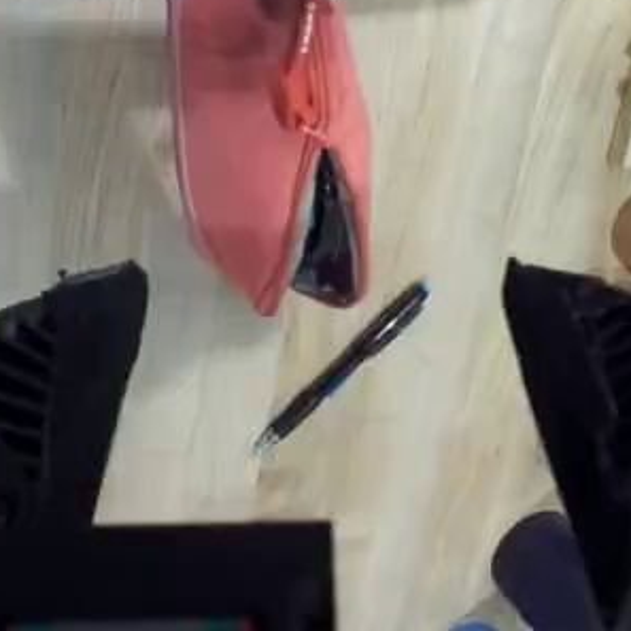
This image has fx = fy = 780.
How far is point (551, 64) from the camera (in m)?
0.475
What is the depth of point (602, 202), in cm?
51.9
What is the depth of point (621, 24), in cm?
48.4
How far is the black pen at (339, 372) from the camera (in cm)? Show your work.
Real size ~ 14.8 cm
Edges: (259, 453), (428, 283)
Apparent size = sqrt((428 - 259)**2 + (453 - 283)**2) = 240 px
Distance = focal length * real size / apparent size = 780 * 14.8 / 240 = 48.1 cm
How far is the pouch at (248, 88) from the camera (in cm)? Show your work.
Real size ~ 9.2 cm
Edges: (172, 93), (359, 83)
Apparent size = sqrt((359 - 172)**2 + (93 - 83)**2) = 187 px
Distance = focal length * real size / apparent size = 780 * 9.2 / 187 = 38.4 cm
